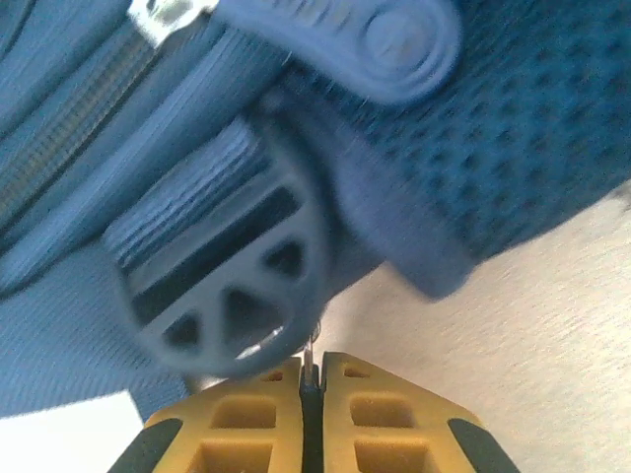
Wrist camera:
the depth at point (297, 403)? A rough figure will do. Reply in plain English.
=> Looking through the camera, point (297, 403) is about 7cm away.
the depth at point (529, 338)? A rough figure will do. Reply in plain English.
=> Looking through the camera, point (529, 338) is about 9cm away.
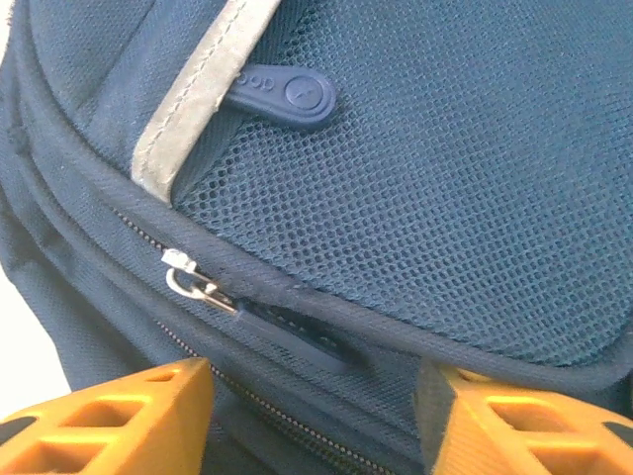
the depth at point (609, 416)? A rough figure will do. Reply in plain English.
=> Looking through the camera, point (609, 416) is about 7cm away.
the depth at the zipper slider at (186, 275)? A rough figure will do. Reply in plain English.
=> Looking through the camera, the zipper slider at (186, 275) is about 9cm away.
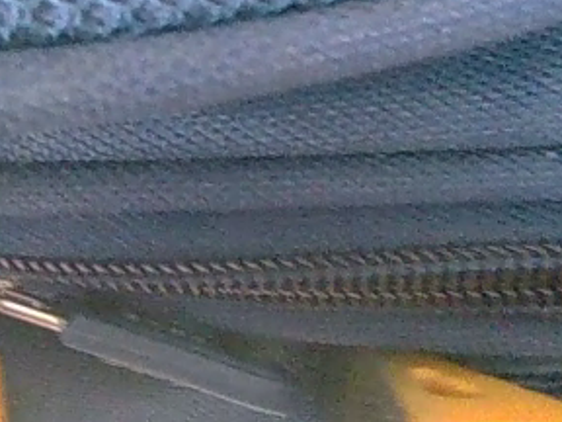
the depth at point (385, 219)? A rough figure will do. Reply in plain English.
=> Looking through the camera, point (385, 219) is about 9cm away.
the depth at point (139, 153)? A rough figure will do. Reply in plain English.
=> Looking through the camera, point (139, 153) is about 8cm away.
